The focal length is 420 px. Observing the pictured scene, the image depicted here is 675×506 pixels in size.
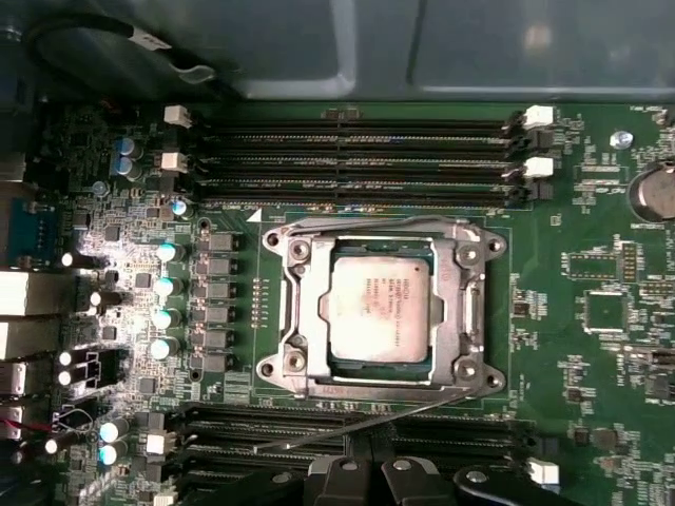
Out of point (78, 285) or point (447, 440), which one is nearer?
point (447, 440)

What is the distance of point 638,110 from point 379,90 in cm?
11.1

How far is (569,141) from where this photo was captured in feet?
0.58

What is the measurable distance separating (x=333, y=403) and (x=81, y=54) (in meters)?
0.17

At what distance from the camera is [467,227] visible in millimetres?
174

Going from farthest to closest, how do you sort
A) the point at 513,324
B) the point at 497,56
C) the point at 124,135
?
the point at 124,135 → the point at 513,324 → the point at 497,56

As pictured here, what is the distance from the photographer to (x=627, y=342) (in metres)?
0.17

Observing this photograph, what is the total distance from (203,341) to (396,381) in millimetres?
84

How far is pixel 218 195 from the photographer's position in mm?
182

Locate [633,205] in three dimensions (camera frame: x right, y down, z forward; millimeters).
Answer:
(122, -22, 170)

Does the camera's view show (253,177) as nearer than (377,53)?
No

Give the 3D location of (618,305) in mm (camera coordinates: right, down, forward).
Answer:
(115, 19, 169)

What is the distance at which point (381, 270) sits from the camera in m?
0.17

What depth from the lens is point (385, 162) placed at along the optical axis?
18.0 centimetres

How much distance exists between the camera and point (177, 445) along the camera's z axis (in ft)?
0.55

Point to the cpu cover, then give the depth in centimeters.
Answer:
(469,306), 16.7 centimeters

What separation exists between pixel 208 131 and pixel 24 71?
0.07m

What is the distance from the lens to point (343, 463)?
4.24 inches
